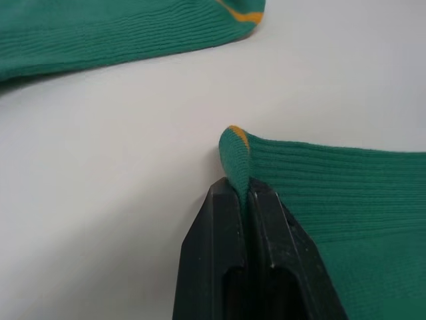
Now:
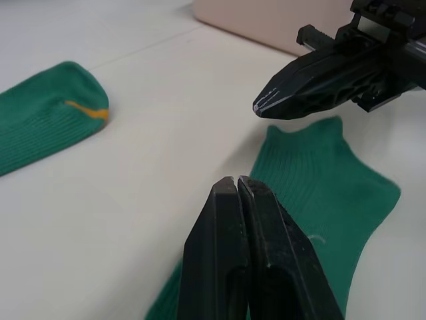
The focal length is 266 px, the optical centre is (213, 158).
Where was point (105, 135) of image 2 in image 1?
[253, 43]
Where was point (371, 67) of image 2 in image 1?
out of view
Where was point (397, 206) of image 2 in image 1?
out of view
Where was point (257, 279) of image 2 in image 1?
on the gripper
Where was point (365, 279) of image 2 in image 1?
out of view
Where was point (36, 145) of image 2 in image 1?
[181, 35]
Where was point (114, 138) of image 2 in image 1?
[263, 49]
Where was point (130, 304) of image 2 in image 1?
hidden
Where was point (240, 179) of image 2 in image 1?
on the gripper
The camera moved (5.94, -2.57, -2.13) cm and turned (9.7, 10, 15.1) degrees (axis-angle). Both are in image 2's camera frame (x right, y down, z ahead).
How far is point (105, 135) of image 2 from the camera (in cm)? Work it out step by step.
Same point in image 1: (253, 43)
Lens distortion: small
With the camera's turn undone = (253, 43) rotated by (-9.7, -10, -15.1) degrees = (182, 93)
Parallax in x = 182 - 105 = 77 px
Pixels from centre = 182 - 213 = -31 px
Depth = (focal length * move right - pixels from centre * move ahead) / parallax = (266 * 5.94 - (-31) * (-2.13)) / 77 = (1580.04 - 66.03) / 77 = 1514.01 / 77 = 19.7 cm
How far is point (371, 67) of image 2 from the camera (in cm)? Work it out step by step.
Same point in image 1: out of view, so can't triangulate
Depth by eye ≈ 14.1 cm
